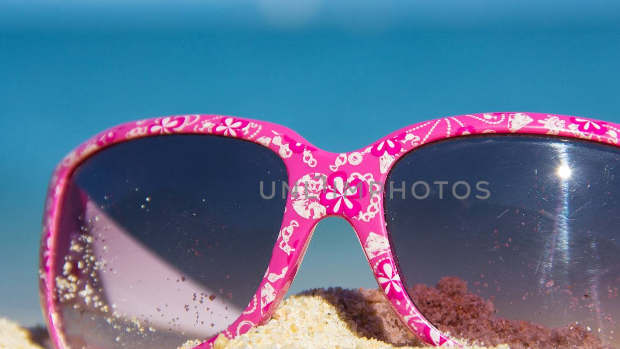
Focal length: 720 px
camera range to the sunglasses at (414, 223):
14cm
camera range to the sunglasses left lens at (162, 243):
15cm
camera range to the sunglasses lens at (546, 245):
13cm
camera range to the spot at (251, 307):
14cm
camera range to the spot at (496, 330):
13cm
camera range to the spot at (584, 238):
13cm
